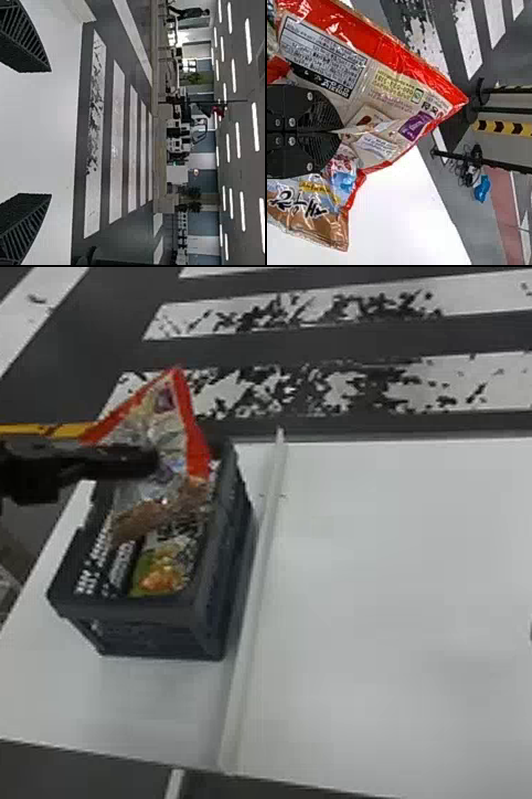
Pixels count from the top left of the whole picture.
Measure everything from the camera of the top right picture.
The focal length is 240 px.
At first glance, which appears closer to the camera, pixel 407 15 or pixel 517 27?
pixel 407 15

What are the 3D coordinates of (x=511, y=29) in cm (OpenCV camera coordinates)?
(163.1, -150.6, 336.2)

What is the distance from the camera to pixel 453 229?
0.943m

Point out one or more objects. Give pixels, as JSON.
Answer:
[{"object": "printed label", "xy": [322, 55]}]

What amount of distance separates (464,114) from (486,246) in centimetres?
232.4

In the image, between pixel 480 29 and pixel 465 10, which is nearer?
pixel 465 10

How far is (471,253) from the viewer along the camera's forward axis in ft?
10.440

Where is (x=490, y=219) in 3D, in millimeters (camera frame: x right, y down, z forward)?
(1407, 1340, 3608)

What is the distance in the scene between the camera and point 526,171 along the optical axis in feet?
5.370

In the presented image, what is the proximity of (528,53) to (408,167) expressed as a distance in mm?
4446

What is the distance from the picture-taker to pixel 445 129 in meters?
2.281

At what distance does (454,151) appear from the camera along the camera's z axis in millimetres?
2460

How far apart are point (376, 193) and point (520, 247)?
6.267m

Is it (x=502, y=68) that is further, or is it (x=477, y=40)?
(x=502, y=68)

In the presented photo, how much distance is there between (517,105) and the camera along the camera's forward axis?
8.921 feet

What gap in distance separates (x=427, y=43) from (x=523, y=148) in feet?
5.029

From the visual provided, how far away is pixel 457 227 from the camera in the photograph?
272.3cm

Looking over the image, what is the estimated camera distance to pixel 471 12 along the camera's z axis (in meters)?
2.417
